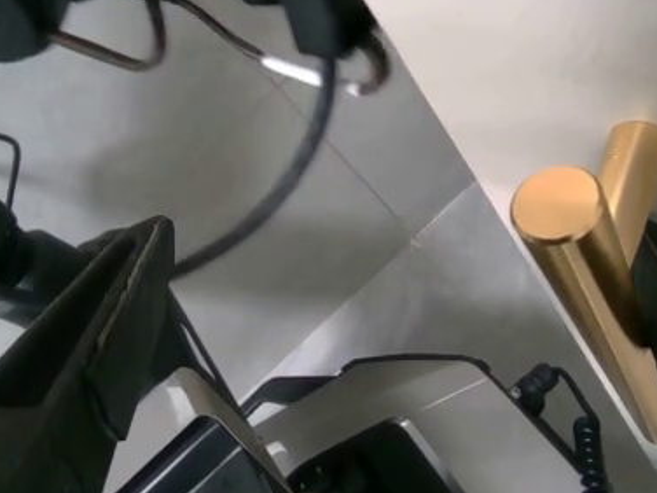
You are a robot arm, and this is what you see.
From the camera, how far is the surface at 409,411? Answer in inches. Roughly 26.7 in.
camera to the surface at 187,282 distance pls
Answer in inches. 32.8 in or so.
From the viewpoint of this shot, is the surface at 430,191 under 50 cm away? no
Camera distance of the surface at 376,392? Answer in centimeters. Close to 69.1 cm.
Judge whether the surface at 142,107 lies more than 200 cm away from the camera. no
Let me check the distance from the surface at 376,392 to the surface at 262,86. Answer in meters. Best guess: 0.389 m.
